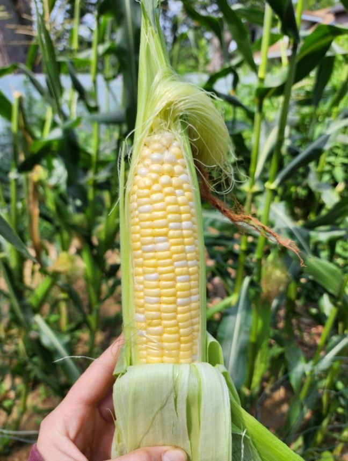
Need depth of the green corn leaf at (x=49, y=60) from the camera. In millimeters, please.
about 1112 mm
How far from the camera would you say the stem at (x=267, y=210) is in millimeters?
about 1218 mm
